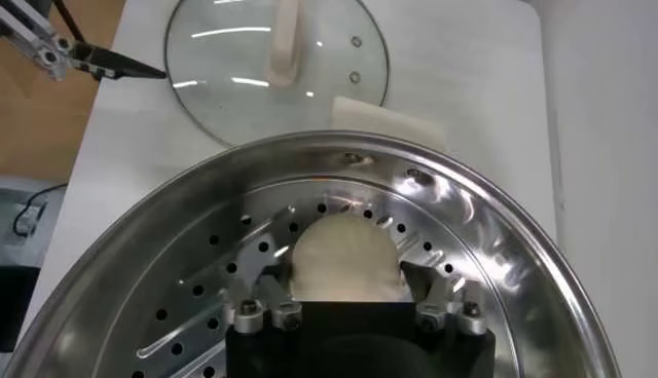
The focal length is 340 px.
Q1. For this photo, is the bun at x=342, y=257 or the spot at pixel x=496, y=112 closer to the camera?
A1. The bun at x=342, y=257

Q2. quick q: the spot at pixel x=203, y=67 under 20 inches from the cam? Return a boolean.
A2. True

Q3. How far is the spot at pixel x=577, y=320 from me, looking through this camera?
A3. 187 millimeters

